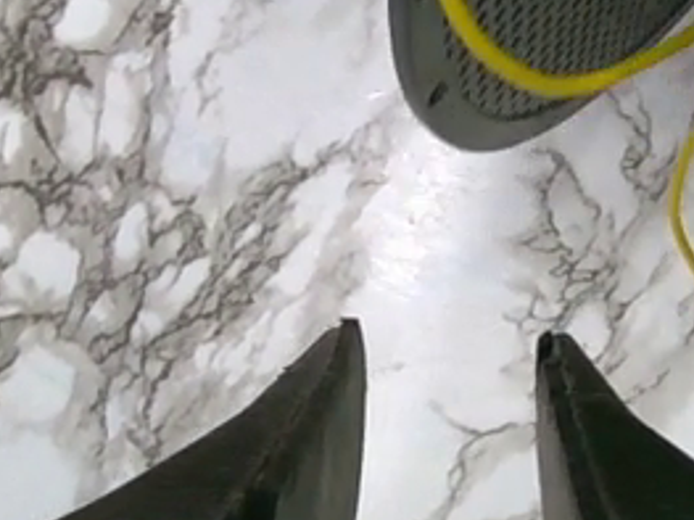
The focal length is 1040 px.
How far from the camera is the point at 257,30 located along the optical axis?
1.009 feet

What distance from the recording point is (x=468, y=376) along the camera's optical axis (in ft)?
1.068

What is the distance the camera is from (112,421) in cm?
36.4

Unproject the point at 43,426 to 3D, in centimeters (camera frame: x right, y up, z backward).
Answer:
(-10.2, -5.6, -37.2)

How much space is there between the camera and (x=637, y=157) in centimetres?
29.0

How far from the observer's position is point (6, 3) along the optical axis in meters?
0.325

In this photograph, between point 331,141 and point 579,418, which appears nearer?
point 579,418

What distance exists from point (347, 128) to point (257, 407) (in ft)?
0.664

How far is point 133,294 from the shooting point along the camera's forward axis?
1.137ft

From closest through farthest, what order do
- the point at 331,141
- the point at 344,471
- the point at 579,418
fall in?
the point at 579,418, the point at 344,471, the point at 331,141

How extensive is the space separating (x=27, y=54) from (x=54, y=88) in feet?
0.042

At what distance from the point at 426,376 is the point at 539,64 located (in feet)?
0.525

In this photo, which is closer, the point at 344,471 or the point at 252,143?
the point at 344,471

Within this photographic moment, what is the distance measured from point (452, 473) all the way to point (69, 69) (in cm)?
17.4

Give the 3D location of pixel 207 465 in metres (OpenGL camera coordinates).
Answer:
(-0.012, -0.019, -0.098)

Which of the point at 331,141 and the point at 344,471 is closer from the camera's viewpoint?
the point at 344,471

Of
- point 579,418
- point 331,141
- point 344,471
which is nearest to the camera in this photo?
point 579,418

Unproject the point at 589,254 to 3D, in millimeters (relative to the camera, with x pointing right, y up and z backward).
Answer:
(73, 2, -303)

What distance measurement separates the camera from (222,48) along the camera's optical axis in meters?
0.312

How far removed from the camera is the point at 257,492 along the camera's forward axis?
91 millimetres

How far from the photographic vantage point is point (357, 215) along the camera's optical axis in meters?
0.318

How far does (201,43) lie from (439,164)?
0.079 metres

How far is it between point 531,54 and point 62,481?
262mm
